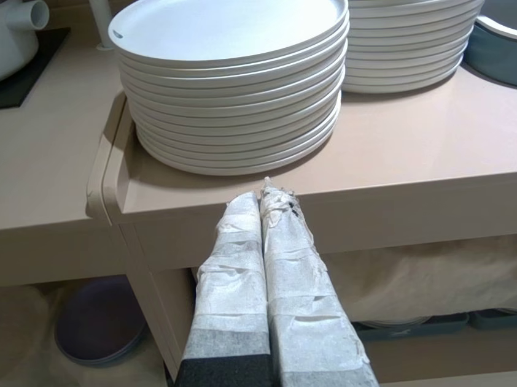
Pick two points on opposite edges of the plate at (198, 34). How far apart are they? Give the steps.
Real size ≈ 20.3 cm
Opposite edges: (109, 34), (329, 34)
Size in pixels = 329 − 109 = 220 px
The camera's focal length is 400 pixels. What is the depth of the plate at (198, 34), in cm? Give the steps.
Depth = focal length × real size / size in pixels = 400 × 20.3 / 220 = 36.9 cm
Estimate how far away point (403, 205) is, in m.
0.39
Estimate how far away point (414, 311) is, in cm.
69.9
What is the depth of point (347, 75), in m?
0.47
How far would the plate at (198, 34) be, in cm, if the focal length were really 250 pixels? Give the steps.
Depth = focal length × real size / size in pixels = 250 × 20.3 / 220 = 23.1 cm
